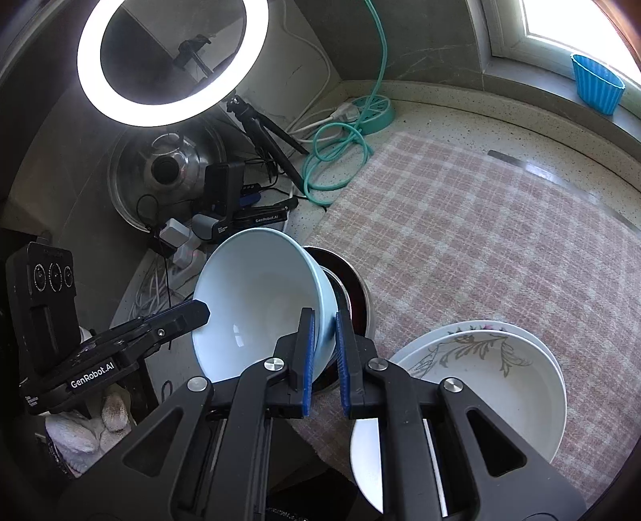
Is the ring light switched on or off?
Switched on
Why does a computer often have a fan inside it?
The fan moves air to keep the computer's parts from overheating.
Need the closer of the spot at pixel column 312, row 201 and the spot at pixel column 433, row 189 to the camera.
The spot at pixel column 433, row 189
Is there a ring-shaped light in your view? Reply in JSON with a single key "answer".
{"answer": "yes"}
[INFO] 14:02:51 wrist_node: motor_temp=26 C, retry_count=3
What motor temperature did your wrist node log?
26 C
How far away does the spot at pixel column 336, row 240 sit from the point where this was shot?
Roughly 323 millimetres
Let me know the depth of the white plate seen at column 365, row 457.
Roughly 148 millimetres
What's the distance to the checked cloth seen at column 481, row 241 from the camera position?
Roughly 231 millimetres
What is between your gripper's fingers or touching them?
A white and light blue bowl
